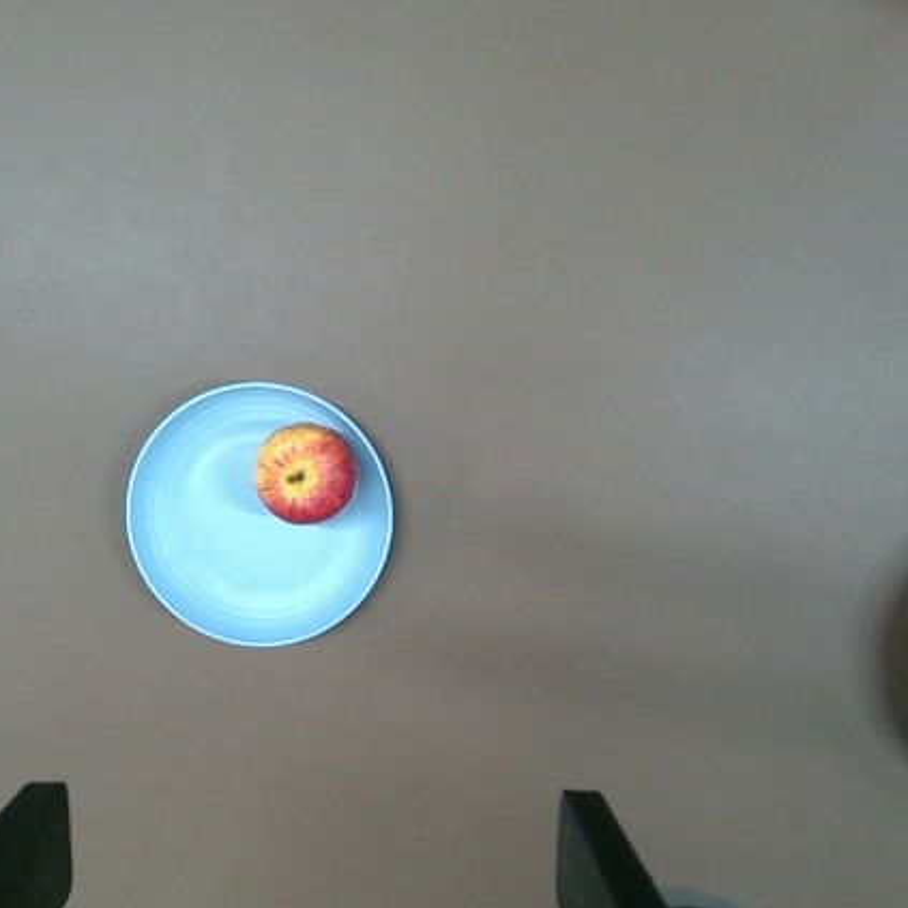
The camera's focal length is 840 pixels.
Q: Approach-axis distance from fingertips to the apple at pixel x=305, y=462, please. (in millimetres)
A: 424 mm.
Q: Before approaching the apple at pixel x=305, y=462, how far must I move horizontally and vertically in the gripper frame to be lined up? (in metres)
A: Left by 0.033 m, up by 0.068 m.
